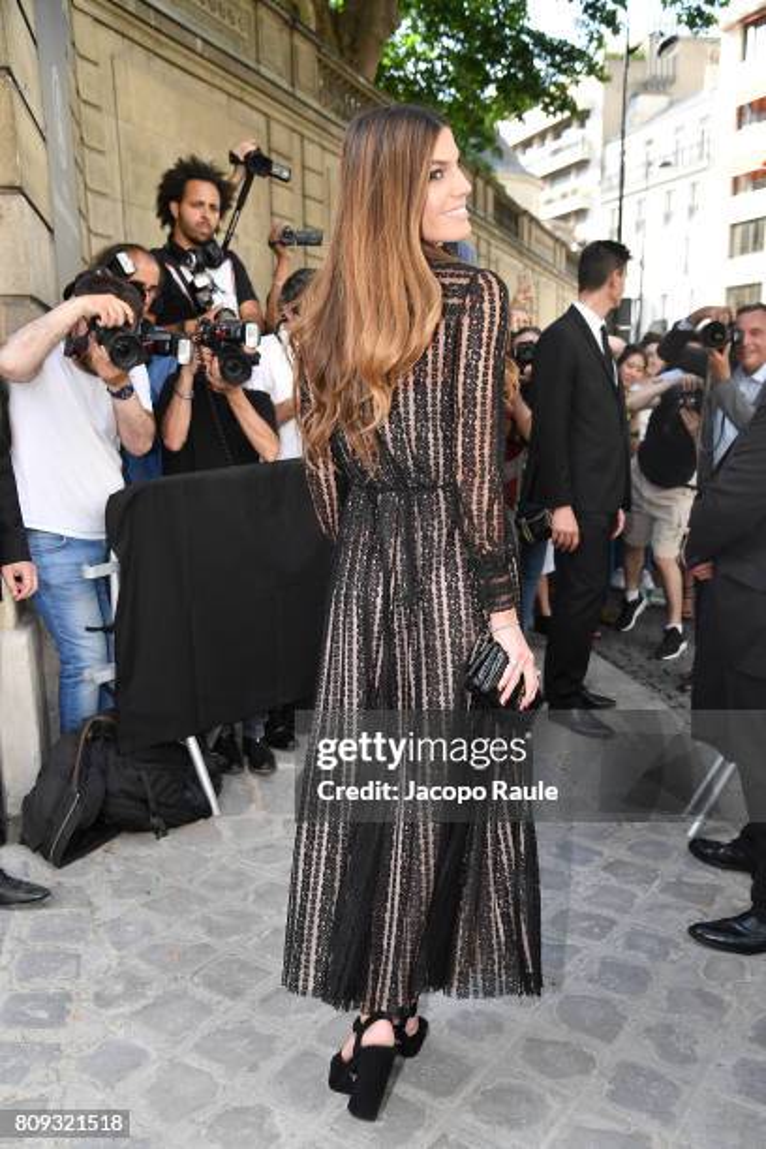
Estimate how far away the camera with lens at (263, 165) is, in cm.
544.1
